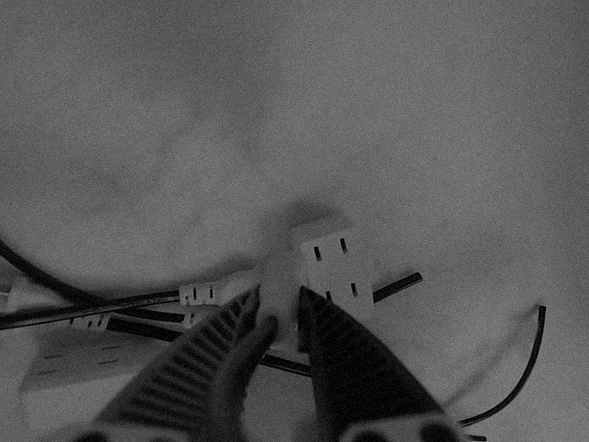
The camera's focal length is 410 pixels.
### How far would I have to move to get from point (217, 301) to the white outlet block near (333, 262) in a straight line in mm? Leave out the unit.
56

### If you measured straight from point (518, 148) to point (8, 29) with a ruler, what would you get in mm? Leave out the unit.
234

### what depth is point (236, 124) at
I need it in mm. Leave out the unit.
182

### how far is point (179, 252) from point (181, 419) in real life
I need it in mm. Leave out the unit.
114

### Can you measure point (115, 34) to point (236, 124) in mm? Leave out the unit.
57

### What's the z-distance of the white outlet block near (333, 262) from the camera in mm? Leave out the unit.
194

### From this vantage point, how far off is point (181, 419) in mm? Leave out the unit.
81

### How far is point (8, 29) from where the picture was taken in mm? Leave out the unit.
156

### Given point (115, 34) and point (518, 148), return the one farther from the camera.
point (518, 148)

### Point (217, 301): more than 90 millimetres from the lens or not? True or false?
True

